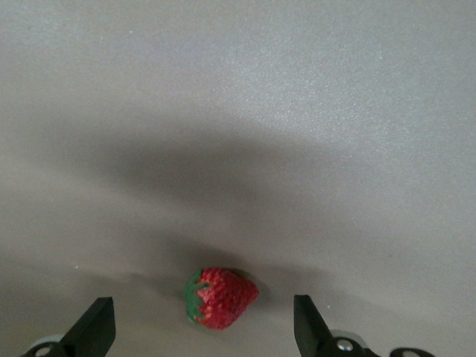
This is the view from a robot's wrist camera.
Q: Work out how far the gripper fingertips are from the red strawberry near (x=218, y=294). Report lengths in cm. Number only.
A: 1.2
